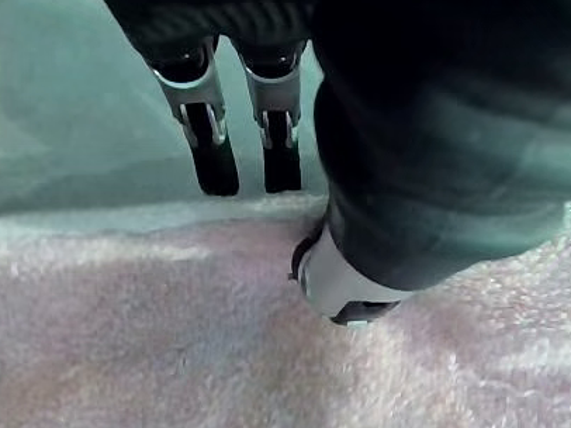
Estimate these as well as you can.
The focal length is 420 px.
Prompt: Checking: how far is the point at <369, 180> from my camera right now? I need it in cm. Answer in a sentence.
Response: The point at <369, 180> has a depth from the camera of 6.5 centimeters.

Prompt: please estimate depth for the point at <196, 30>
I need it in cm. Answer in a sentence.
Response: The point at <196, 30> is at a depth of 8.4 centimeters.

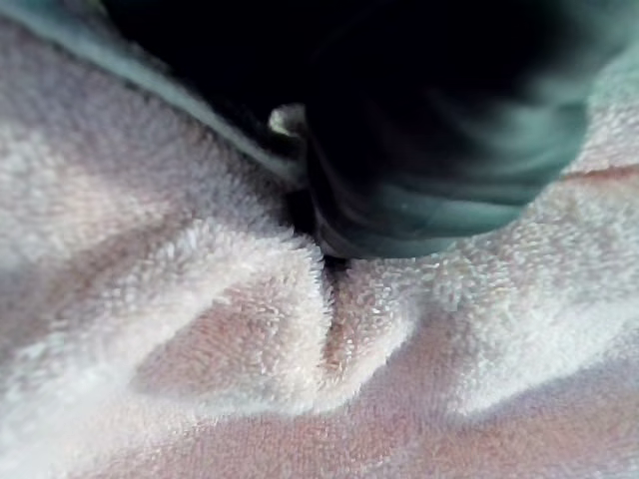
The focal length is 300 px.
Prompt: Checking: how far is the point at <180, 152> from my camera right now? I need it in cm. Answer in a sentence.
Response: The point at <180, 152> has a depth from the camera of 7.2 centimeters.

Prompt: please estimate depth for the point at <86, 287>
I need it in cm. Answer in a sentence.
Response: The point at <86, 287> is at a depth of 7.3 centimeters.

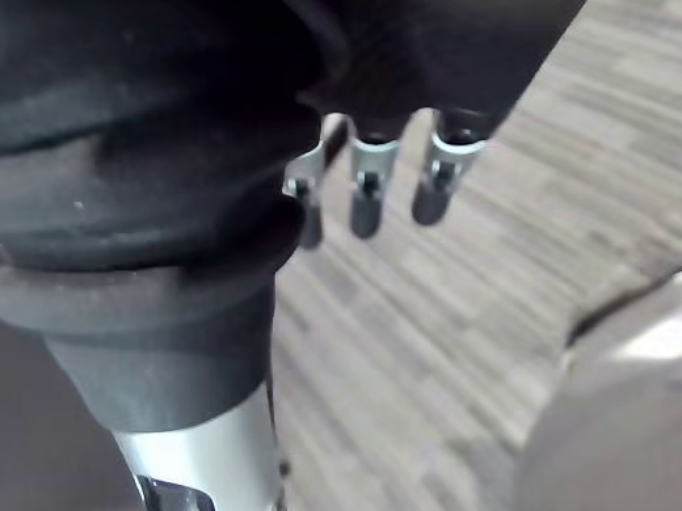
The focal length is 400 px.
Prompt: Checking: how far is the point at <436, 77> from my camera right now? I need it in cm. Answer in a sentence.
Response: The point at <436, 77> has a depth from the camera of 8.4 centimeters.

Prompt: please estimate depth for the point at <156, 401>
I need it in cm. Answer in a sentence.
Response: The point at <156, 401> is at a depth of 6.1 centimeters.

